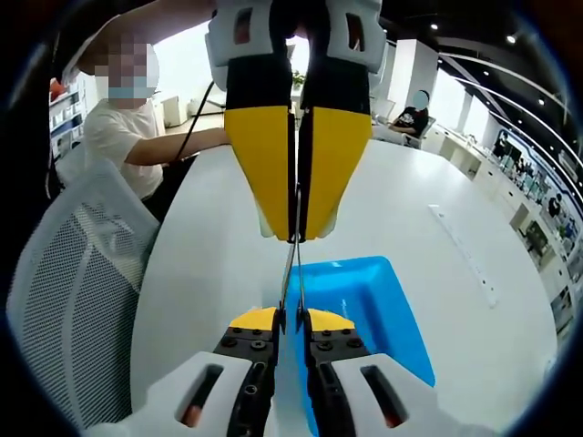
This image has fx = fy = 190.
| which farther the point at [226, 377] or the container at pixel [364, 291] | the container at pixel [364, 291] |
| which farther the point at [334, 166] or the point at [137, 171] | the point at [137, 171] |
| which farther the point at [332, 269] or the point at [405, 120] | the point at [405, 120] |
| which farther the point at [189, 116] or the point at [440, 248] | the point at [189, 116] |
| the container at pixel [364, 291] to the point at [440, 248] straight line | 21cm |
